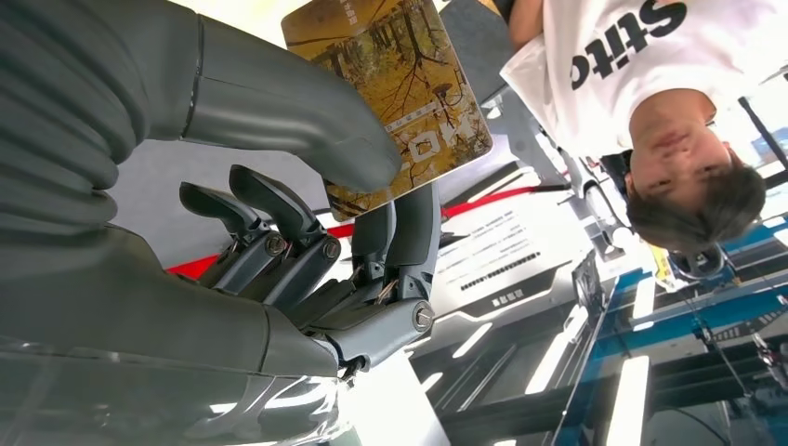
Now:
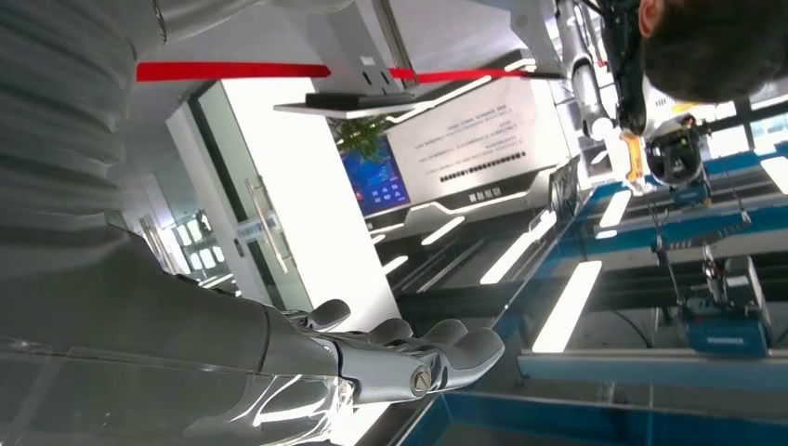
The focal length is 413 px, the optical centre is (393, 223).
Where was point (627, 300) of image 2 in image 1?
[688, 395]
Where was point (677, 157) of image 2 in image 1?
[699, 252]
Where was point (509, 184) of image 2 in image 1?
[530, 284]
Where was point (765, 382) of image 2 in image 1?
out of view
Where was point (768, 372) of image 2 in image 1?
out of view
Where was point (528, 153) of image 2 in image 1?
[542, 252]
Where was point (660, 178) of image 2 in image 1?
[687, 273]
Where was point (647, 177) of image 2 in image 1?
[675, 275]
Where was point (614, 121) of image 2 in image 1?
[631, 228]
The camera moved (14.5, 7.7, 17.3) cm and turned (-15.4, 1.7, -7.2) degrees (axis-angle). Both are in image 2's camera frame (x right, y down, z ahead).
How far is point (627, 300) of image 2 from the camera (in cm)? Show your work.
Match in image 1: (688, 395)
Lens distortion: small
With the camera's turn undone = (688, 395) rotated by (15.4, -1.7, 7.2) degrees = (633, 304)
Disparity in x = 633 - 627 = 6 px, too small to triangulate
Depth ~ 306.9 cm
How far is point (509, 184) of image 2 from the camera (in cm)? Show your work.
Match in image 1: (530, 284)
Lens distortion: small
With the camera's turn undone = (530, 284) rotated by (15.4, -1.7, 7.2) degrees = (514, 188)
Disparity in x = 514 - 509 = 5 px, too small to triangulate
Depth ~ 780.2 cm
